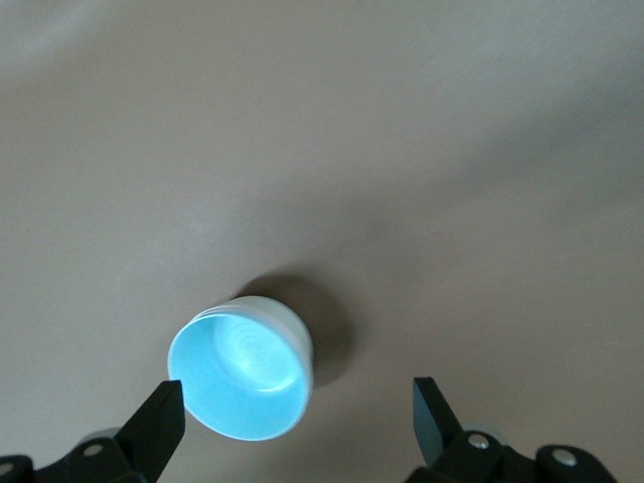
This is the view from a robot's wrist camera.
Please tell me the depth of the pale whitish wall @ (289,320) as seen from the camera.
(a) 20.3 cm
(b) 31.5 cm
b
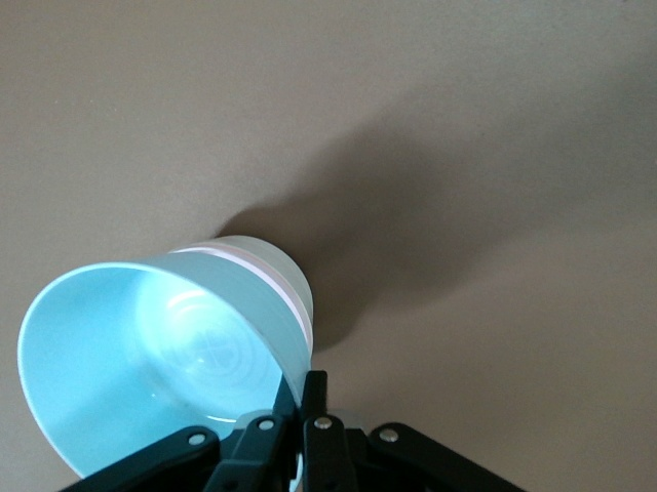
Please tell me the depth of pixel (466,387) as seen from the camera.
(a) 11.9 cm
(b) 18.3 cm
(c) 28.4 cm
c
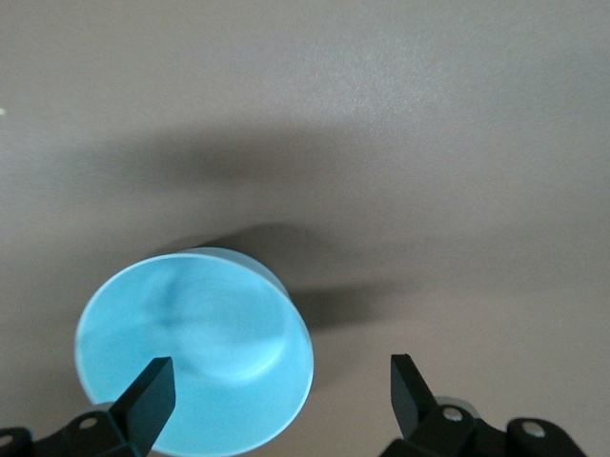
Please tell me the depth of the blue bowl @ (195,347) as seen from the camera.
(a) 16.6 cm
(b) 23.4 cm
b
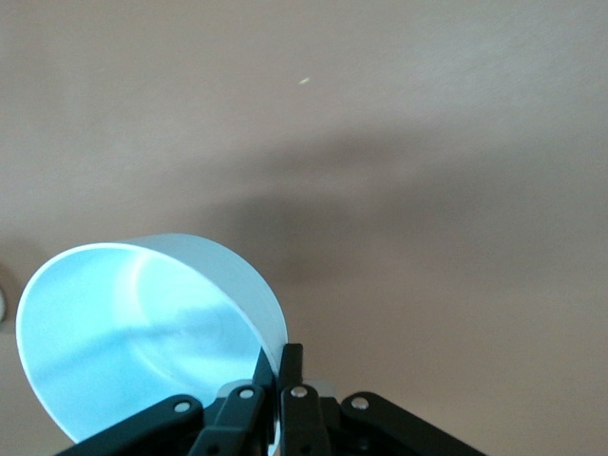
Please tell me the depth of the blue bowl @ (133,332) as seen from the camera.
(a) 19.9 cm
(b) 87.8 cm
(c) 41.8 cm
a
